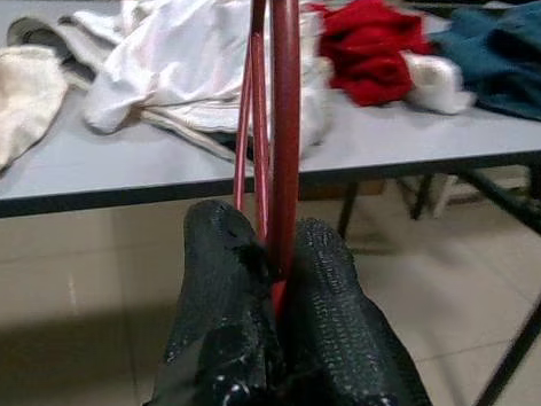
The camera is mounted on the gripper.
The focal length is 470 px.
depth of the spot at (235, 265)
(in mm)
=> 69 mm
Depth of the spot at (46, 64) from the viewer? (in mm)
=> 477 mm
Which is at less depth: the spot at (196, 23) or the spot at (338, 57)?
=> the spot at (196, 23)
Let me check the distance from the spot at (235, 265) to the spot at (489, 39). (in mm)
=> 627 mm
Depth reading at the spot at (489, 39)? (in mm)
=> 593 mm
